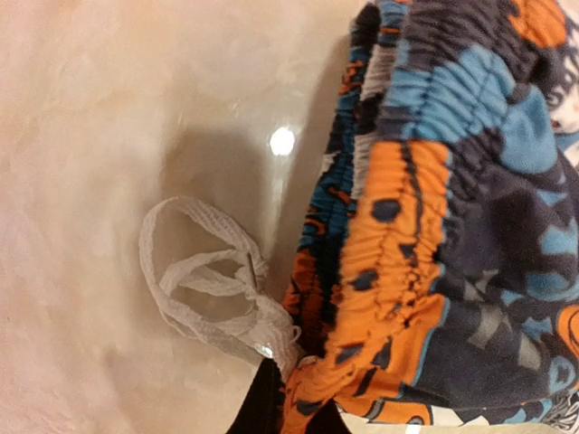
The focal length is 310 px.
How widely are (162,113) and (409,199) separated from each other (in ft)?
0.280

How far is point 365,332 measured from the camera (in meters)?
0.071

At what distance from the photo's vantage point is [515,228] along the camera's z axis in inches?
3.95

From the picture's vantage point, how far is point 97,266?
10.4 centimetres

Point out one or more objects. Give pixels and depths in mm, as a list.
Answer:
- white drawstring (213, 281): 110 mm

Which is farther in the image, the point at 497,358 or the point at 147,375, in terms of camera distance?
the point at 147,375

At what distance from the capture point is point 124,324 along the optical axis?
108 mm

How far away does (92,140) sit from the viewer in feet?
0.318

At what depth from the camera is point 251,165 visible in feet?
0.347

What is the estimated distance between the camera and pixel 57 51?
0.089m

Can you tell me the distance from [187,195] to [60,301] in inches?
3.00

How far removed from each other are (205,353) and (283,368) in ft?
0.167

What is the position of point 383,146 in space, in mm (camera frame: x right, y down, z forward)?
(23, -16, 70)

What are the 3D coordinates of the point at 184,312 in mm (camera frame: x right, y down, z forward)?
(-40, 39, 110)

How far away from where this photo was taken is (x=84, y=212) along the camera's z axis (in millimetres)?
100

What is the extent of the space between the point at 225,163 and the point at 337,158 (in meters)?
0.038
